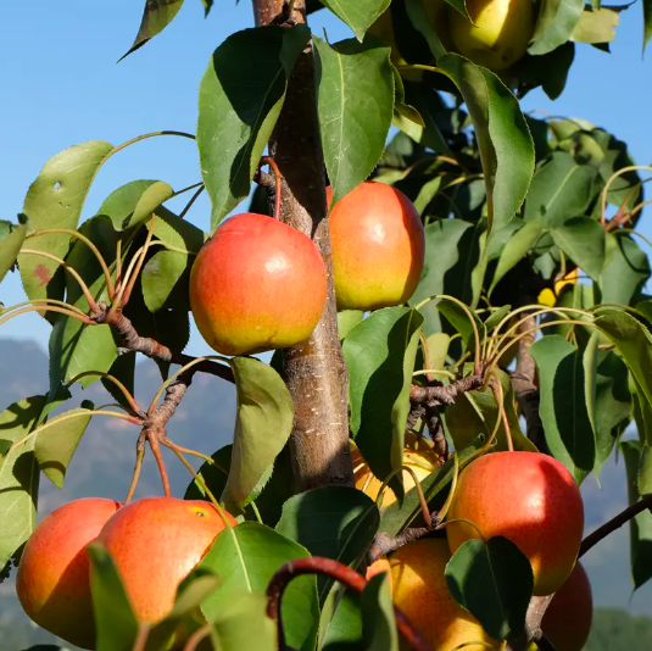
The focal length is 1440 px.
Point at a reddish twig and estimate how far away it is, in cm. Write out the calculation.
Position in the image: (446, 390)
Opposite edges: (410, 399), (483, 380)
Size in the image = √((483 − 410)² + (399 − 380)²) = 75 px
Actual size ≈ 4.5 cm
Distance from the camera = focal length × actual size / size in the image = 1440 × 4.5 / 75 = 86.4 cm
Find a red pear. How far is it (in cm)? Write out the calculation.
Position in the image: (257, 285)
Opposite edges: (216, 349), (294, 228)
Size in the image = √((294 − 216)² + (349 − 228)²) = 144 px
Actual size ≈ 7.4 cm
Distance from the camera = focal length × actual size / size in the image = 1440 × 7.4 / 144 = 74.0 cm
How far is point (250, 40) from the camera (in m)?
0.761
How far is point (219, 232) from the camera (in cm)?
75.3
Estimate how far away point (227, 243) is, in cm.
74.0
